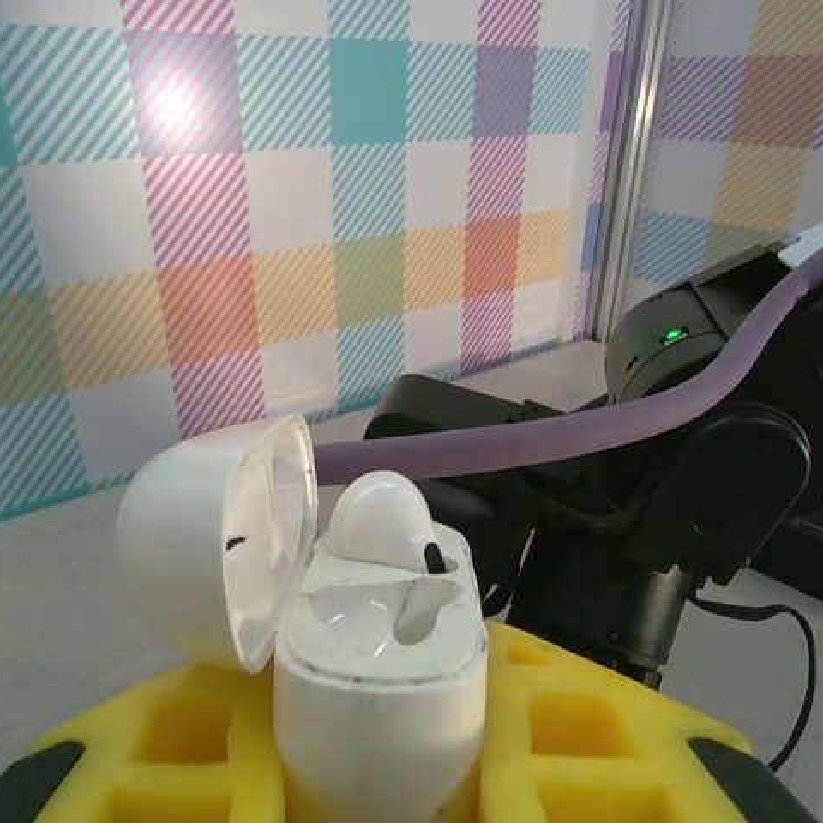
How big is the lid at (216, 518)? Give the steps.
Real span ~ 2.3 cm
Opposite edges: (216, 431), (216, 662)
Span in pixels = 662 - 431 = 231 px
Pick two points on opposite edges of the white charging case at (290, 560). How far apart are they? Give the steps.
Real span ~ 4.1 cm
Opposite edges: (189, 441), (470, 772)
Span in pixels = sqrt((470 - 189)**2 + (772 - 441)**2) = 434 px
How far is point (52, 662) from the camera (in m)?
0.394
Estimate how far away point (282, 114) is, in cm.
57.8
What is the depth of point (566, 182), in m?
0.827
